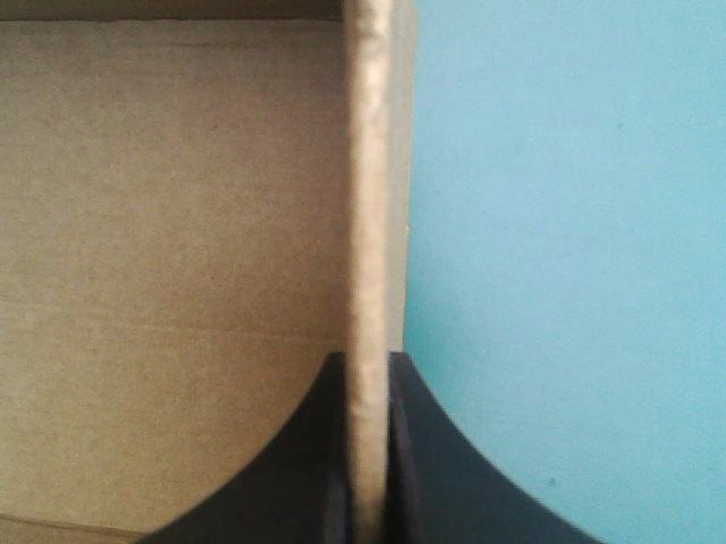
the tray floor near [171, 227] range from camera: 6.5 inches.
nearer to lens (the spot at pixel [99, 289] / the spot at pixel [710, 300]): The spot at pixel [99, 289].
closer: the spot at pixel [606, 205] or the spot at pixel [94, 338]: The spot at pixel [94, 338].
the spot at pixel [706, 90] depth from viewpoint: 10.4 inches.
nearer the camera, the spot at pixel [657, 151] or the spot at pixel [51, 512]: The spot at pixel [51, 512].
estimated 3D distance, the spot at pixel [94, 338] to the tray floor near [171, 227]: 1.7 inches.
line length the spot at pixel [606, 205] to the spot at pixel [706, 90]: 2.8 inches.
